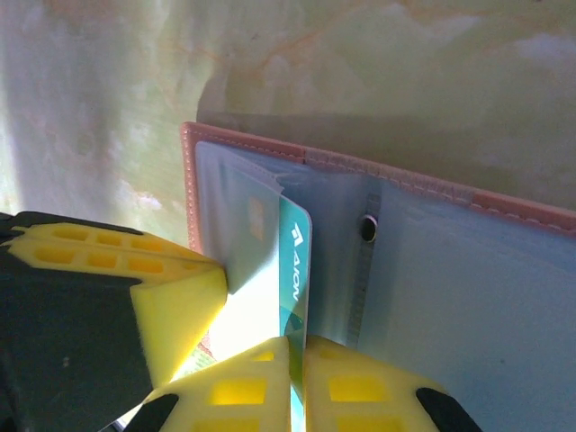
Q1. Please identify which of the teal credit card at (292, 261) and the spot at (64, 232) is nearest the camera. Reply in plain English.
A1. When the teal credit card at (292, 261) and the spot at (64, 232) are compared by distance to the camera, the closer is the teal credit card at (292, 261).

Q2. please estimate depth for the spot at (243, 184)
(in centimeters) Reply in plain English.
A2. The depth of the spot at (243, 184) is 10.9 cm.

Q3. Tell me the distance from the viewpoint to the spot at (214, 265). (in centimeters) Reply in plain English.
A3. The range from the camera to the spot at (214, 265) is 12.4 cm.

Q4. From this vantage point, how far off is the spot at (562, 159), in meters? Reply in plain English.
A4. Looking through the camera, the spot at (562, 159) is about 0.069 m away.

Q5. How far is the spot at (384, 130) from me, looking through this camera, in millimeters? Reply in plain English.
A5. From the viewpoint of this photo, the spot at (384, 130) is 89 mm away.

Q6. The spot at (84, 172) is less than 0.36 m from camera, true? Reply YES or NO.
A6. YES

